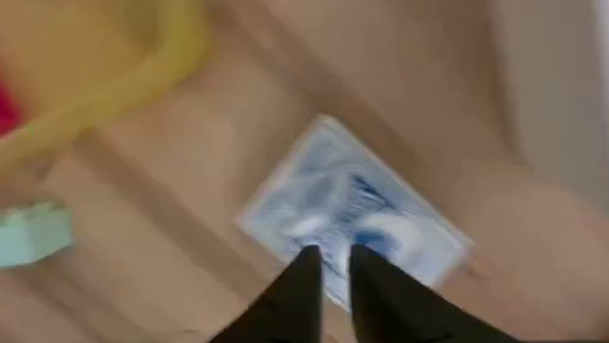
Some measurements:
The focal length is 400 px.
Question: Need the left-right offset of the small blue-and-white printed card wrt the fingertips. I need it in inches. Reply in plain English.
Answer: Seen from the wrist camera, the small blue-and-white printed card is offset from the fingertips by 0.5 inches to the right.

Question: quick check: the pale mint block left or right of the tool tip
Reply in plain English.
Answer: From the hand's current position, the pale mint block is to the left.

Question: How far forward is the pale mint block, measured from the fingertips along where the gripper points? I need it in inches. Reply in plain English.
Answer: The fingertips would draw level with the pale mint block after a forward move of 3.1 inches.

